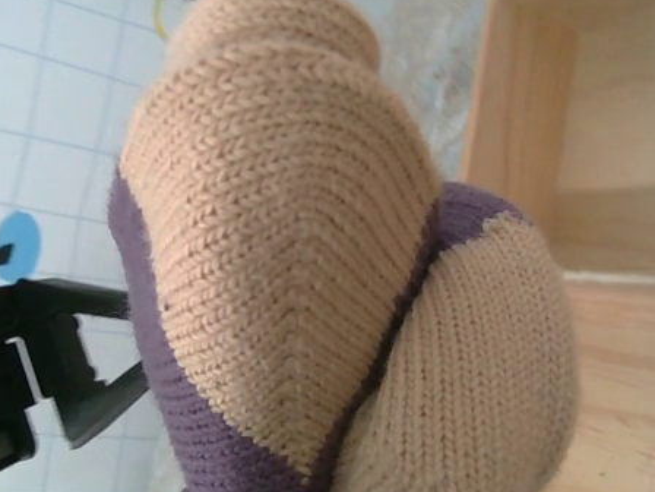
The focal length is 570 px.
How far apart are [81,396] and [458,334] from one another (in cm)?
18.6

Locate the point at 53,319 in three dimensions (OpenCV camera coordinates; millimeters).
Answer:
(-102, 27, 205)

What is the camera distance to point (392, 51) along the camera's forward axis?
37.6cm

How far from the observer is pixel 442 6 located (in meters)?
0.337

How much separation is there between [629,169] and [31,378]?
0.236m

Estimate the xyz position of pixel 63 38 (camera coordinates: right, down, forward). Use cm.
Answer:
(-31.1, -24.3, 67.1)

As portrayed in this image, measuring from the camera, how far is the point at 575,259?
224 mm

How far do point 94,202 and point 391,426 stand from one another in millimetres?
700

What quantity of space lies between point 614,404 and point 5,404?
222 millimetres

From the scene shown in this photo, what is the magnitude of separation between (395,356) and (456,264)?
1.2 centimetres

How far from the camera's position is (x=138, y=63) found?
714 mm

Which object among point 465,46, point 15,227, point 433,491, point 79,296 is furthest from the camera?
point 15,227

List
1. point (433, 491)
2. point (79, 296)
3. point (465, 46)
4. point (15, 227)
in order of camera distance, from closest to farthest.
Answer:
point (433, 491) → point (79, 296) → point (465, 46) → point (15, 227)

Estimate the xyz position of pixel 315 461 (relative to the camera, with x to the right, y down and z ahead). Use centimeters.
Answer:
(-0.1, 2.3, 6.1)

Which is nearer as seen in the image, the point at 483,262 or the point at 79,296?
the point at 483,262

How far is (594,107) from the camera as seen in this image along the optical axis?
0.230 meters

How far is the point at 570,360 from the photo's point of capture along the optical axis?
0.063 meters

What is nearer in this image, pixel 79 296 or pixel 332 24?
pixel 332 24

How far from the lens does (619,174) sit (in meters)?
0.215

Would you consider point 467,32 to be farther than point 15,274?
No

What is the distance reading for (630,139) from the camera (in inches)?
8.44

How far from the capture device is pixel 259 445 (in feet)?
0.194
